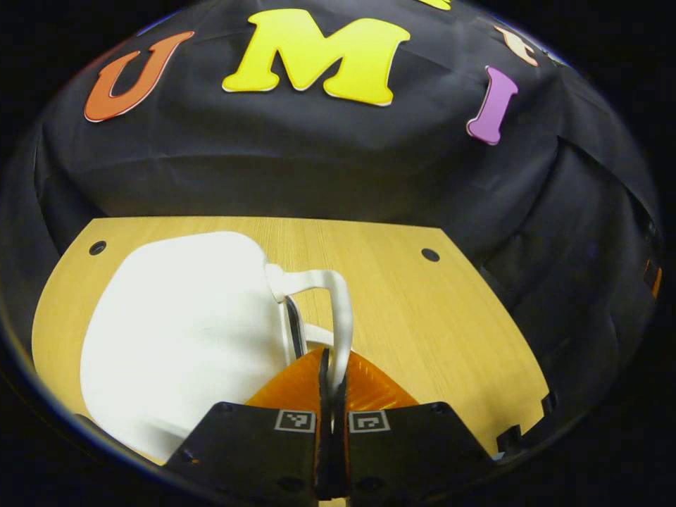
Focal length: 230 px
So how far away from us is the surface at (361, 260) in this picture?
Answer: 48 centimetres
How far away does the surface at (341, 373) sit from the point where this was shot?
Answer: 10 centimetres
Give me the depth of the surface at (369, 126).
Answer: 39 centimetres
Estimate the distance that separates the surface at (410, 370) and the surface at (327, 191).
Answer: 45 centimetres
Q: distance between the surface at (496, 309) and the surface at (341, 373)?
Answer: 53 centimetres
